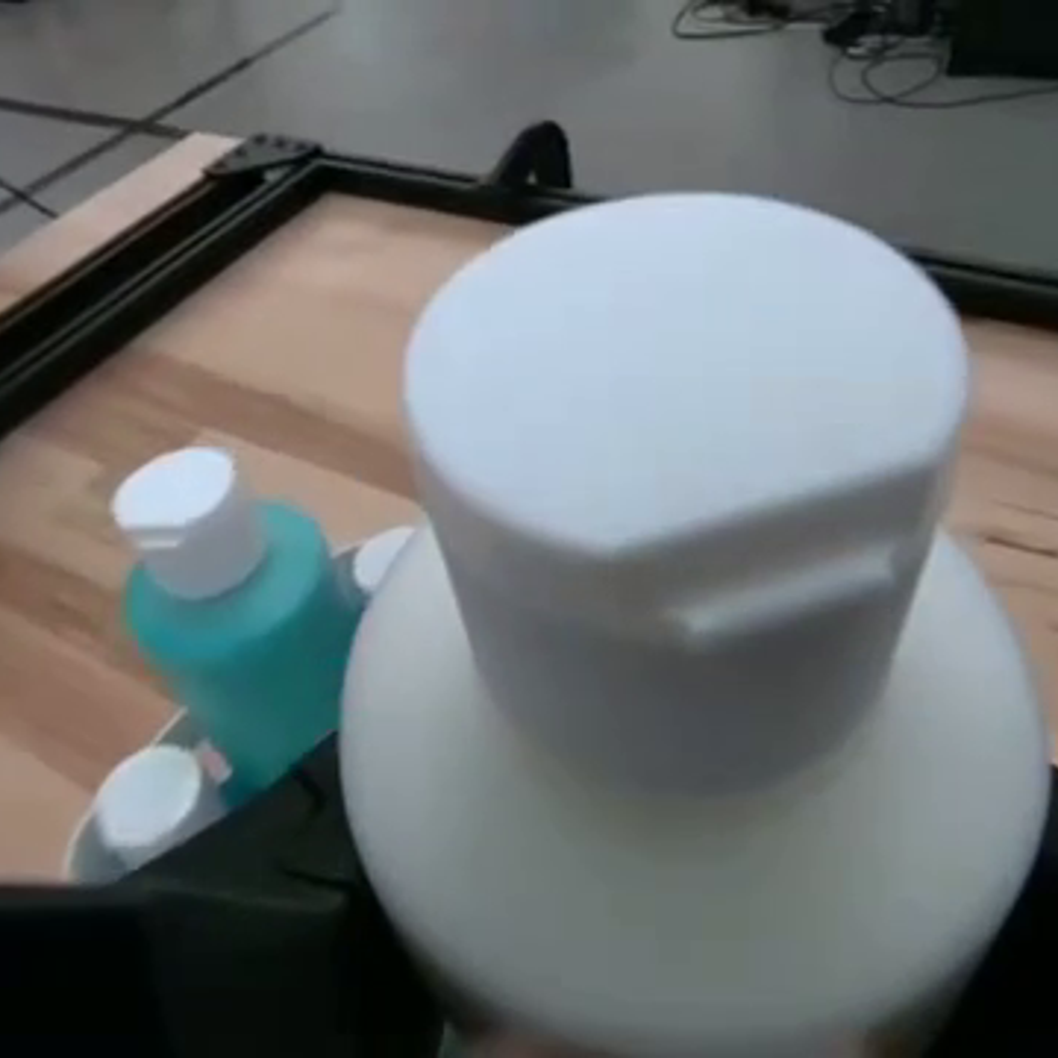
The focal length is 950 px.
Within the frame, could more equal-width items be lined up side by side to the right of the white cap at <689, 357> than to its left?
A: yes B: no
B
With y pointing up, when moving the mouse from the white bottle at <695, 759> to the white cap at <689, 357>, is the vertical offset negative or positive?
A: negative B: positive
B
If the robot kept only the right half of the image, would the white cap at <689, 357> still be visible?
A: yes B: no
A
